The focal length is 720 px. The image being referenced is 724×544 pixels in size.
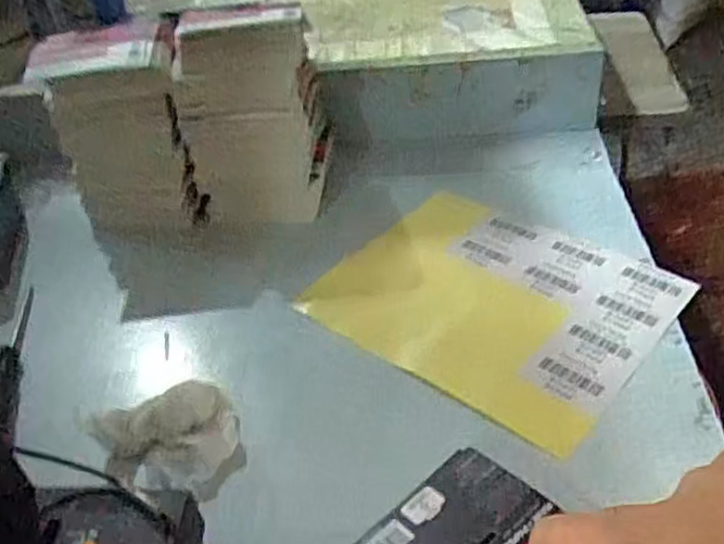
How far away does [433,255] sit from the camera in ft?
1.946

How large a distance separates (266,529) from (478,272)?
0.858 feet

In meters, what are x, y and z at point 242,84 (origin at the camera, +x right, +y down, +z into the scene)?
(-0.097, -0.153, 0.583)

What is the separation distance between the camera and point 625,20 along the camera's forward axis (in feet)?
4.423

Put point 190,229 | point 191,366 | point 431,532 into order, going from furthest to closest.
point 190,229
point 191,366
point 431,532

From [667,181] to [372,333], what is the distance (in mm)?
496

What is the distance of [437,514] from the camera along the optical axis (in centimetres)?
38.6

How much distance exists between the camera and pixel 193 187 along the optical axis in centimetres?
63.5

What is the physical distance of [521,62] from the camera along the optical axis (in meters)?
0.694

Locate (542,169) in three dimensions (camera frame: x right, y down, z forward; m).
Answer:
(0.172, -0.097, 0.685)

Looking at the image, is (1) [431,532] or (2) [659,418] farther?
(2) [659,418]

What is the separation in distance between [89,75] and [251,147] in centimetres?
14.2

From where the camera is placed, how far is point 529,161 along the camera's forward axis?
0.697 meters

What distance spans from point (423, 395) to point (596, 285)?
167 mm

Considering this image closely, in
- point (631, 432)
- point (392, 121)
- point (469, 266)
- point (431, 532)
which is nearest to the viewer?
point (431, 532)

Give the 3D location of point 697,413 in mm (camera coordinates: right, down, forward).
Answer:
(208, 88, 447)

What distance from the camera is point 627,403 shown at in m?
0.458

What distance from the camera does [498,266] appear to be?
1.887 feet

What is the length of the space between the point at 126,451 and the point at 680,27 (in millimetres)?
2254

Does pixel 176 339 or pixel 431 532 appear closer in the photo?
pixel 431 532

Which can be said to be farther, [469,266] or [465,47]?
[465,47]

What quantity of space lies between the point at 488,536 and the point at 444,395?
12.1 centimetres

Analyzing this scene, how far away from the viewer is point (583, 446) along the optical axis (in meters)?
0.435
